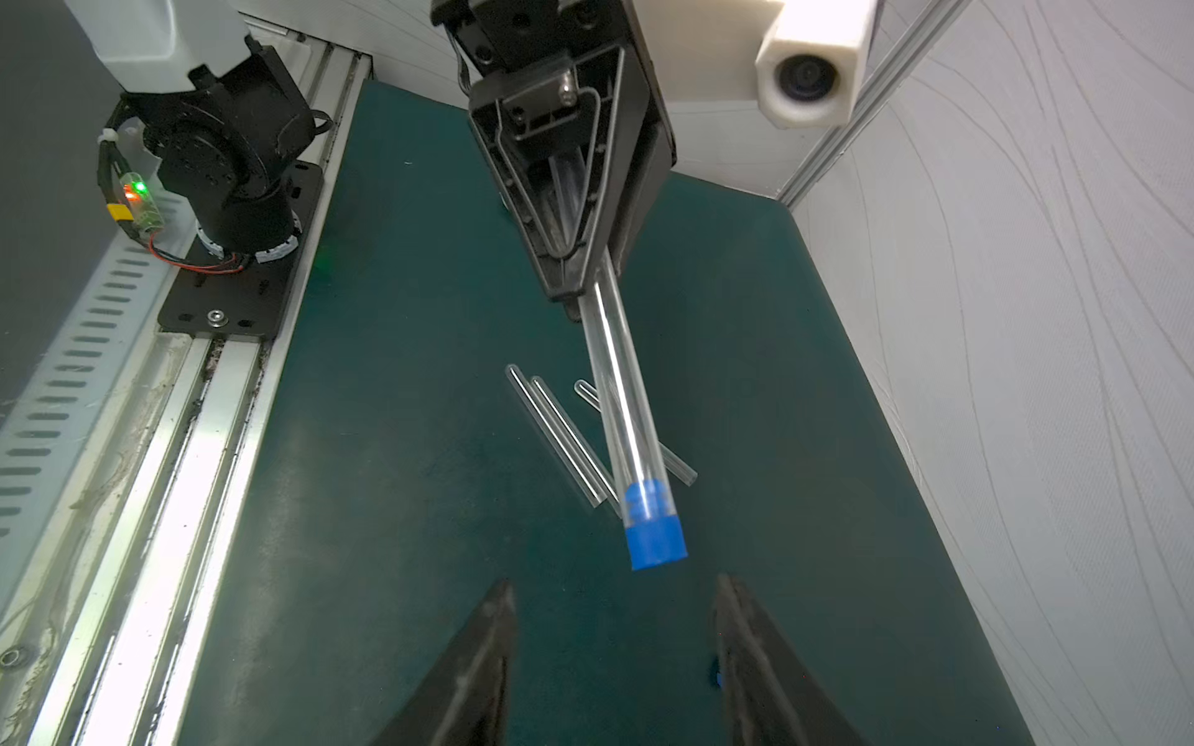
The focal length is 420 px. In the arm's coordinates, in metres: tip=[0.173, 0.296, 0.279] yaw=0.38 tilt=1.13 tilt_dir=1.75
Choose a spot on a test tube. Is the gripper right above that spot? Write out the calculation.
Test tube: pixel (640, 475)
Spot straight below the gripper: (457, 658)
Offset right in the picture ≈ 0.010 m
Offset up in the picture ≈ 0.033 m
Picture right, in the arm's axes = (cos(yaw), sin(yaw)) = (cos(0.38), sin(0.38)) = (0.929, 0.371)
Picture up, in the arm's axes = (-sin(yaw), cos(yaw)) = (-0.371, 0.929)
Move = offset right × picture right + offset up × picture up = 0.010 × (0.929, 0.371) + 0.033 × (-0.371, 0.929) = (-0.003, 0.034) m
New position = tip + move = (0.173, 0.296) + (-0.003, 0.034) = (0.170, 0.330) m
Length of the move = √((-0.003)² + 0.034²) = 0.034 m
Lined up (within 0.02 m)? 0.034 ≥ 0.02, so no
